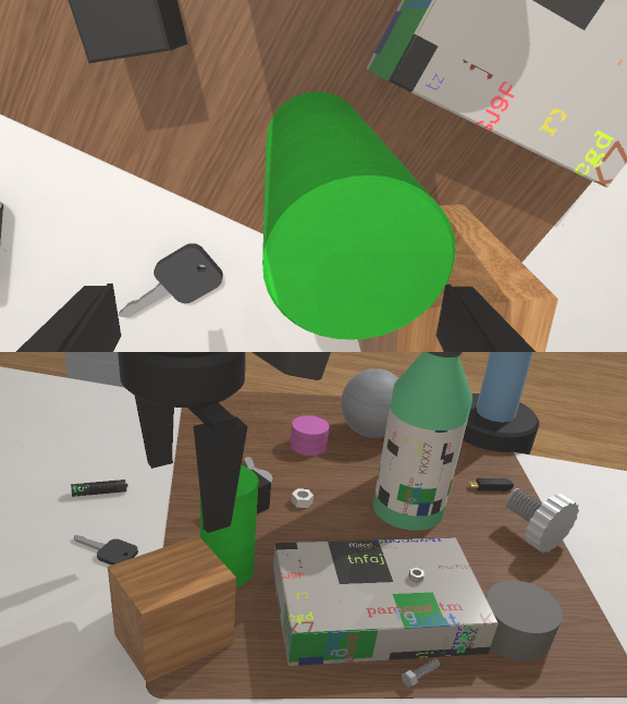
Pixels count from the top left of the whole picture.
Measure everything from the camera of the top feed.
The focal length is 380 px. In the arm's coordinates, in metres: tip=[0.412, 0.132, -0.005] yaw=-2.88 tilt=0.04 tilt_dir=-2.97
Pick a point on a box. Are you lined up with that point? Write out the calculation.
Box: at (545, 12)
Spot straight below the gripper: (277, 193)
Error right in the image ≈ 0.079 m
Error up in the image ≈ 0.074 m
Image right, in the arm's axes = (cos(yaw), sin(yaw)) = (cos(-2.88), sin(-2.88)) = (-0.966, -0.259)
Image up, in the arm's axes = (-sin(yaw), cos(yaw)) = (0.259, -0.966)
Move = error right × image right + error up × image up = 0.079 × (-0.966, -0.259) + 0.074 × (0.259, -0.966) = (-0.057, -0.092) m
Target = tip + move = (0.412, 0.132) + (-0.057, -0.092) = (0.355, 0.040) m
Length of the move = √((-0.057)² + (-0.092)²) = 0.108 m
Lined up (within 0.02 m)? 0.108 ≥ 0.02, so no
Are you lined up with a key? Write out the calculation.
Key: at (180, 278)
Spot straight below the gripper: (277, 193)
Error right in the image ≈ -0.043 m
Error up in the image ≈ -0.040 m
Image right, in the arm's axes = (cos(yaw), sin(yaw)) = (cos(-2.88), sin(-2.88)) = (-0.966, -0.259)
Image up, in the arm's axes = (-sin(yaw), cos(yaw)) = (0.259, -0.966)
Move = error right × image right + error up × image up = -0.043 × (-0.966, -0.259) + (-0.040) × (0.259, -0.966) = (0.031, 0.050) m
Target = tip + move = (0.412, 0.132) + (0.031, 0.050) = (0.443, 0.182) m
Length of the move = √(0.031² + 0.050²) = 0.059 m
Lined up (within 0.02 m)? 0.059 ≥ 0.02, so no
